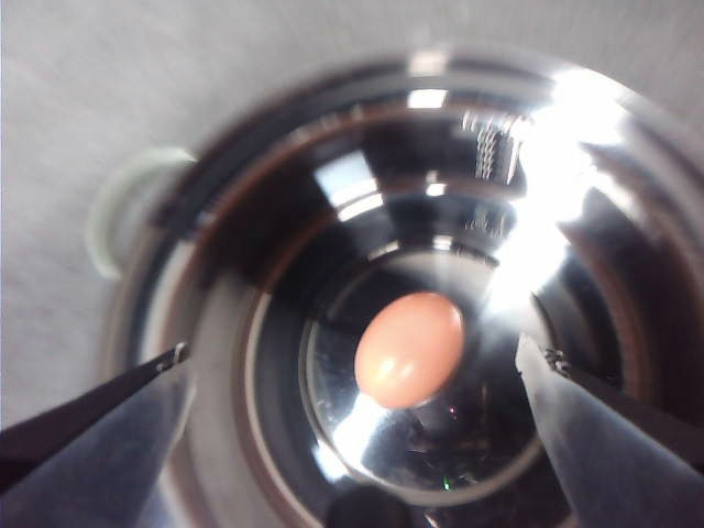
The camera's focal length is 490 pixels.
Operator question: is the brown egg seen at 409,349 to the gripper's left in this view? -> No.
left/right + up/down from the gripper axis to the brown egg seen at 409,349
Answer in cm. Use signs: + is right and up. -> [2.1, -3.8]
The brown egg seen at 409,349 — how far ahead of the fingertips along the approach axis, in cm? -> 6.7
